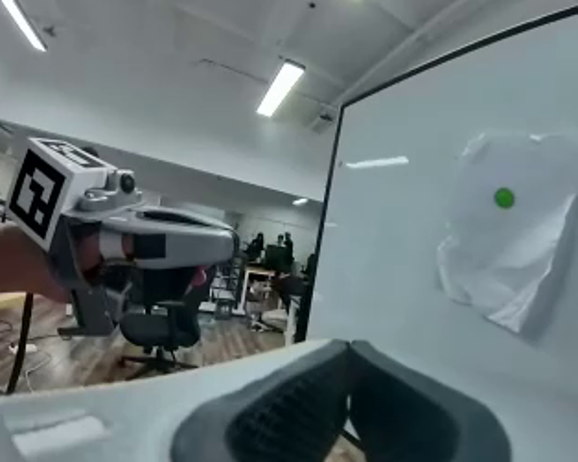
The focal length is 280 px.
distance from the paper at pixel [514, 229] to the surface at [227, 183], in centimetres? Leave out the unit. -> 480
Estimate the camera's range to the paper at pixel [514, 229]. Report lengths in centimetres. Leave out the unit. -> 34
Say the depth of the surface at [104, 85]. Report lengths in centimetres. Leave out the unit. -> 384
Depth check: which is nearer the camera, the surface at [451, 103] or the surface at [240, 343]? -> surface at [451, 103]
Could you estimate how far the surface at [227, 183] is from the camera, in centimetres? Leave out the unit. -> 485
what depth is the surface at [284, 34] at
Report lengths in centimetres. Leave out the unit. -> 298
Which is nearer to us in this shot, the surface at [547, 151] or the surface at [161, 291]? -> surface at [161, 291]
